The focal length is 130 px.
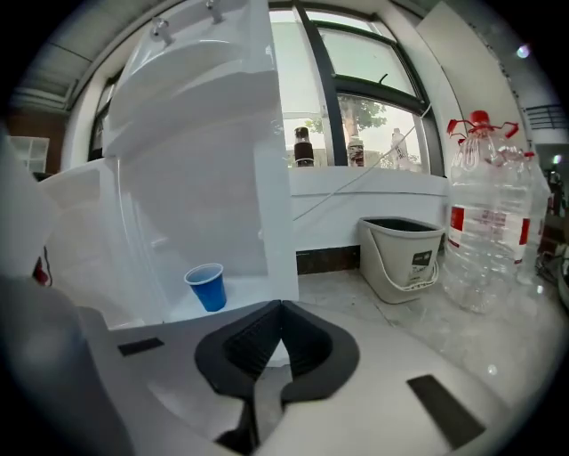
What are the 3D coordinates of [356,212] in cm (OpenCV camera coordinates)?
(24.6, -5.9, 40.6)

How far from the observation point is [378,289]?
291 millimetres

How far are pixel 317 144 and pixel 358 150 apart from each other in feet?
0.772

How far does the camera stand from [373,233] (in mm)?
299

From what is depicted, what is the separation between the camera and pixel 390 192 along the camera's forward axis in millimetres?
391

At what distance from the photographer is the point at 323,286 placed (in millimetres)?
371

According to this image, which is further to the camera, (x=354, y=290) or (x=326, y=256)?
(x=326, y=256)

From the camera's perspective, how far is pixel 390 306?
0.247 m

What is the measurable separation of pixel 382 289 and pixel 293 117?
89.9 centimetres

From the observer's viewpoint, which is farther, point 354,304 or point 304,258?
point 304,258

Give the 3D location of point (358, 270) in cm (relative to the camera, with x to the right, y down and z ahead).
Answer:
(26.5, 13.7, 41.9)

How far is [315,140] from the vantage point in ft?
2.201

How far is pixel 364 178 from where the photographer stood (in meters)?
0.389

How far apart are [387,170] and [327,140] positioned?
40.9 cm

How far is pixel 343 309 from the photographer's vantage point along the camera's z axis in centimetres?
27.8

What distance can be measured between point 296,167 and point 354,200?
0.213 m

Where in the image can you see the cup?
(206, 288)

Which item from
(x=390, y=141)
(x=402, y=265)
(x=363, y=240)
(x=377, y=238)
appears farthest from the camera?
(x=390, y=141)
